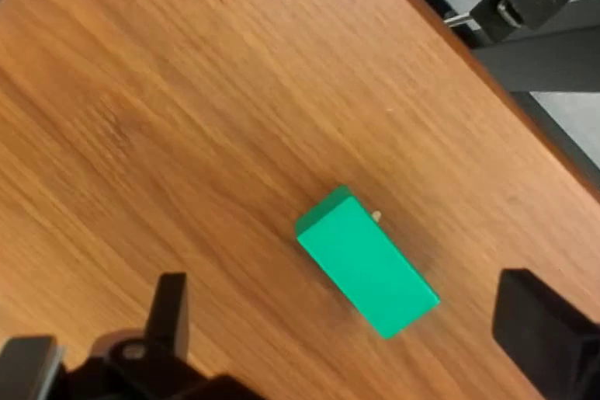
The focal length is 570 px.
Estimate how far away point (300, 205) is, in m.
0.27
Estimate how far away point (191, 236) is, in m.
0.27
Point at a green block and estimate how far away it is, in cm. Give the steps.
Location: (343, 239)
Endpoints: (338, 286), (391, 242)
Apparent size = sqrt((391 - 338)^2 + (286 - 242)^2) = 69 px
Actual size: about 2.9 cm
Depth = focal length * actual size / apparent size = 570 * 2.9 / 69 = 24.0 cm
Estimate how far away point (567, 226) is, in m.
0.26
